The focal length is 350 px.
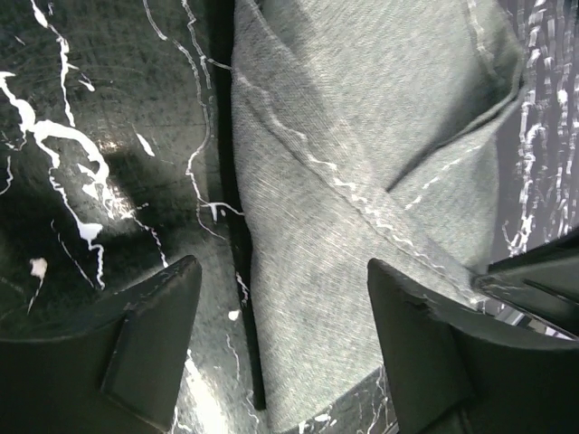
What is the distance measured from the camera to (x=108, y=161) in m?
0.133

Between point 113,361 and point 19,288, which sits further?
point 19,288

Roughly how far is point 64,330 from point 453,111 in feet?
0.923

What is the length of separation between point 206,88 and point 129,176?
0.049m

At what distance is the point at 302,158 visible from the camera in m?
0.168

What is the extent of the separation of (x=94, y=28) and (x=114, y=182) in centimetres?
5.4

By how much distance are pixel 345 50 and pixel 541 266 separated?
0.215 meters

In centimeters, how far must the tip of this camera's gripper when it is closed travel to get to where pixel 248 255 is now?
3.8

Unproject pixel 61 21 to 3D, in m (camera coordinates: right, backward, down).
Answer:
(-0.076, -0.115, -0.066)

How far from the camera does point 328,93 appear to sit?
19.0 cm

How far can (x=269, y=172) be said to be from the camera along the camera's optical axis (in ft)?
0.528

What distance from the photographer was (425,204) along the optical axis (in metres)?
0.262

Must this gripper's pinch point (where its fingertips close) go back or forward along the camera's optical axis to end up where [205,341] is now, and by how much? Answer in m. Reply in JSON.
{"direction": "forward", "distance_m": 0.027}

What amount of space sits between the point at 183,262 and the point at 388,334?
77 mm

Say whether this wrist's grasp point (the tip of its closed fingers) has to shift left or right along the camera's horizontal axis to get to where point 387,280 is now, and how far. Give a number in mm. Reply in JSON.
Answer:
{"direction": "right", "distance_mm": 35}

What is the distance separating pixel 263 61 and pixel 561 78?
1.324ft

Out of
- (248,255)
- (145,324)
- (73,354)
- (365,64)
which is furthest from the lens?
(365,64)

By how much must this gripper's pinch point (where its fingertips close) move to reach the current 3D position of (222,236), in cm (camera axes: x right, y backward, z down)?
(-3.1, -2.0, -1.2)

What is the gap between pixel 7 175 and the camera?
0.115 m

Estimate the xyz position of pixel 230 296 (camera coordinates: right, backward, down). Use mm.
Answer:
(-31, -180, 39)

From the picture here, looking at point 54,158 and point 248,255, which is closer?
point 54,158

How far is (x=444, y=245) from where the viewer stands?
10.86 inches

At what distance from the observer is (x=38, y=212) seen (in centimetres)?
12.3

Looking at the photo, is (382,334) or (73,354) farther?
(382,334)

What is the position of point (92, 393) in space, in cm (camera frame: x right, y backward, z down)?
(-3.9, -6.8, 3.4)

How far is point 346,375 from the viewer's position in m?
0.218

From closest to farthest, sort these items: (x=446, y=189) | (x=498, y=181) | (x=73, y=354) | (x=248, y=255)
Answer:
(x=73, y=354) < (x=248, y=255) < (x=446, y=189) < (x=498, y=181)
